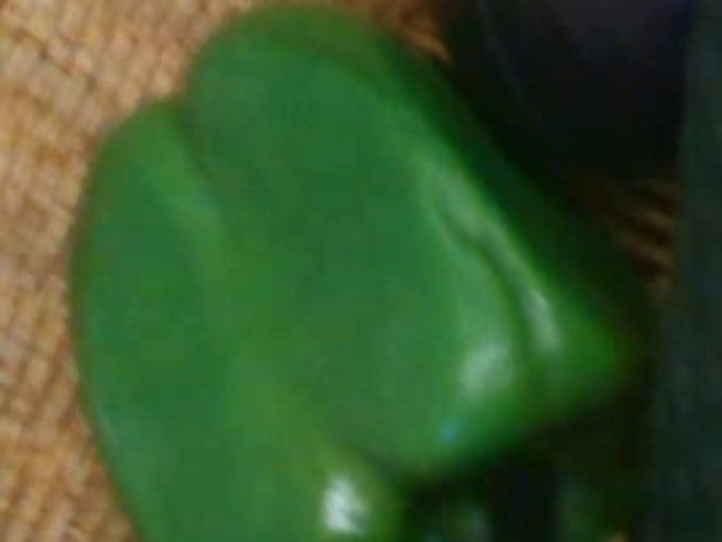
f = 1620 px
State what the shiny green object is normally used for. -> Eating, raw or cooked
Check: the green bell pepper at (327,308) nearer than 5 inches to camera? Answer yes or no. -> no
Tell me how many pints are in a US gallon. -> 8 pints
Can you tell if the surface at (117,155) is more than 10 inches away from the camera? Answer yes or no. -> no
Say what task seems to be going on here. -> A gripper seems to be reaching for or handling a vegetable.
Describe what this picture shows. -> A blurry close-up shows a shiny green bell pepper on a tan woven surface, with dark shapes along the right side.
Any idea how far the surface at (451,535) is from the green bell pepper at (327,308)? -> Roughly 1.2 inches.
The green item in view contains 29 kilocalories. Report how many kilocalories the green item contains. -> The green item contains 29 kilocalories.
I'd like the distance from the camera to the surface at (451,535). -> It's roughly 7.6 inches from the lens.
